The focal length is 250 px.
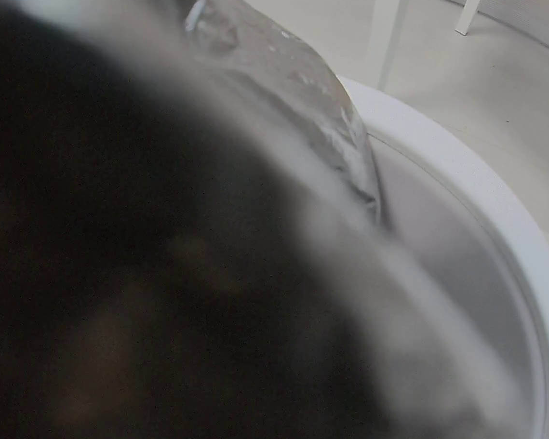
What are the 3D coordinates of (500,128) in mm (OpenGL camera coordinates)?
(369, 145, -300)

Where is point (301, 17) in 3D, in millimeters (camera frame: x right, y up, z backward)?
(52, 426, -430)

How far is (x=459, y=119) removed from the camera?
0.314m

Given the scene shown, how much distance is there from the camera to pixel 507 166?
282mm

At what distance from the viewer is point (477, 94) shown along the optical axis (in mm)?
323

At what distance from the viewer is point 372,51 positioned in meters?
0.230

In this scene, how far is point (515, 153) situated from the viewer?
0.285 metres

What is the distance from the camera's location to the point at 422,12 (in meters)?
0.402

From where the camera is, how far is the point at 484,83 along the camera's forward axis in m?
0.327

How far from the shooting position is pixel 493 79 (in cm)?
32.8

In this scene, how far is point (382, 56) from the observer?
22.7 centimetres

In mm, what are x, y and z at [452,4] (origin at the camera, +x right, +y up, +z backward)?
(447, 544, -405)
